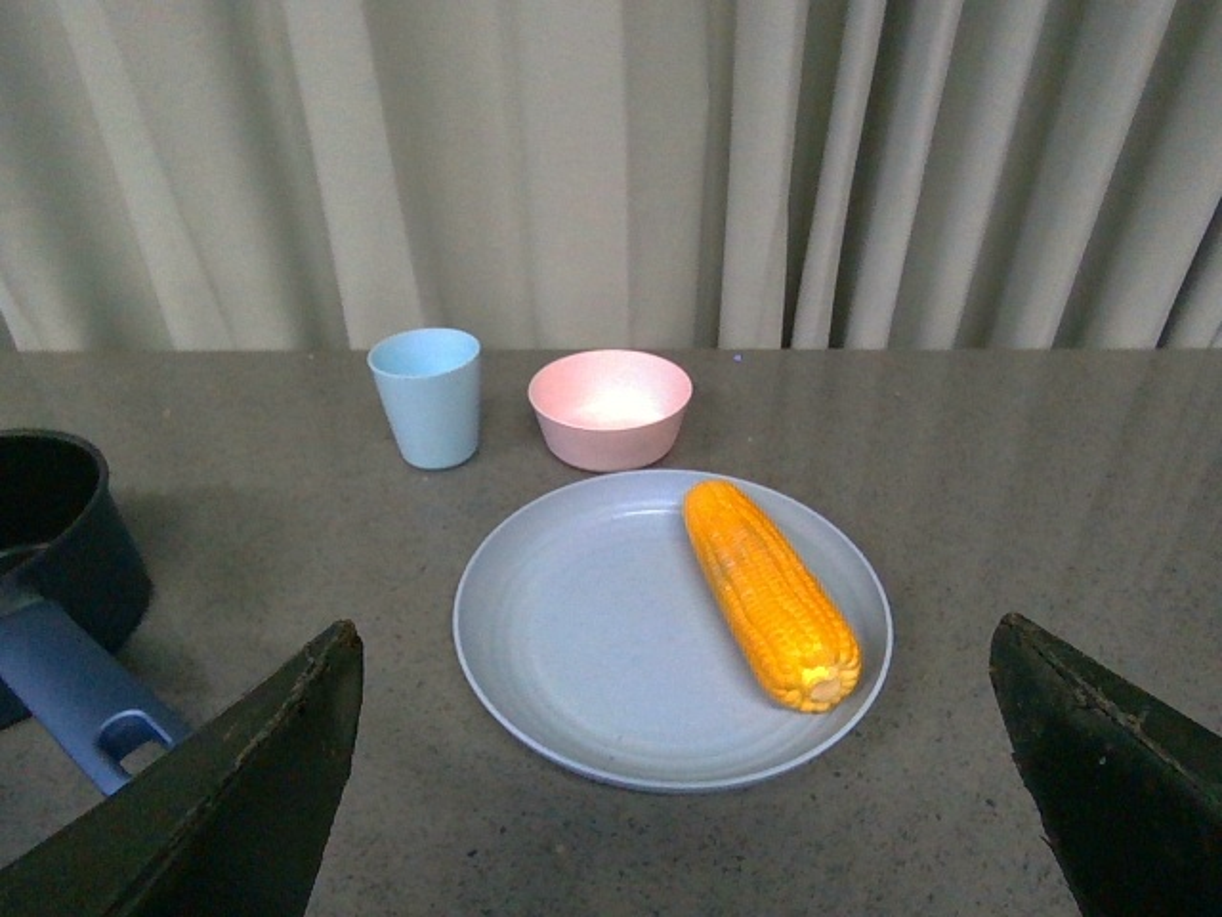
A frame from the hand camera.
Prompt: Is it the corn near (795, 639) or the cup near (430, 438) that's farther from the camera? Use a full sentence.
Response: Of the two, the corn near (795, 639) and the cup near (430, 438), the farther is the cup.

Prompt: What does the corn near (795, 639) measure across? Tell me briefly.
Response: The corn near (795, 639) measures 48 mm across.

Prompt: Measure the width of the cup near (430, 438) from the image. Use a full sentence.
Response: A grasp on the cup near (430, 438) requires a jaw opening of about 65 mm.

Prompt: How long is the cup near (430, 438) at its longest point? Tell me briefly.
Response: The length of the cup near (430, 438) is about 103 mm.

